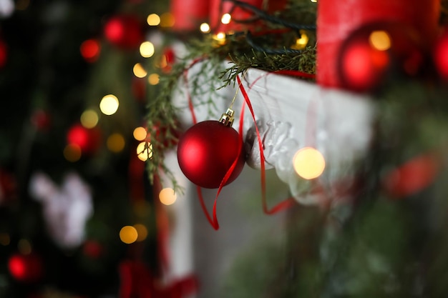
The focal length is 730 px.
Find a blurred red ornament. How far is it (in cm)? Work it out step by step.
Pixel: (378, 56)
Opposite edges: (338, 71), (419, 41)
Size in the image = √((419 − 338)² + (71 − 41)²) = 86 px
Physical size ≈ 6.1 cm
Depth = focal length × physical size / size in the image = 730 × 6.1 / 86 = 51.8 cm
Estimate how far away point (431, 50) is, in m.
0.551
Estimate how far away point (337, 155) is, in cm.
52.8
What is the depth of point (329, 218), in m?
0.517
